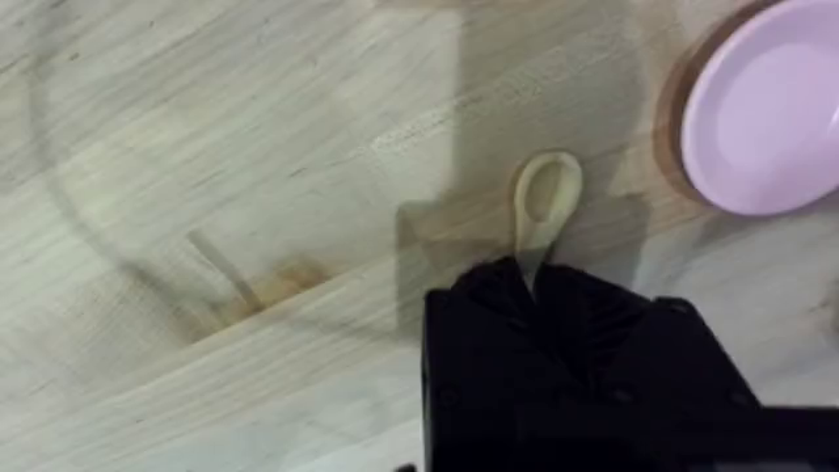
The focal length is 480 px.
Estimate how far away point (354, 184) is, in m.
0.189
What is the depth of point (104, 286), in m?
0.203
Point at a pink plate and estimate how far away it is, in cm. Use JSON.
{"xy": [774, 125], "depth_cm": 18.2}
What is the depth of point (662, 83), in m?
0.177
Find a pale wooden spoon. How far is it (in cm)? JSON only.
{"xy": [543, 198], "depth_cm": 19.7}
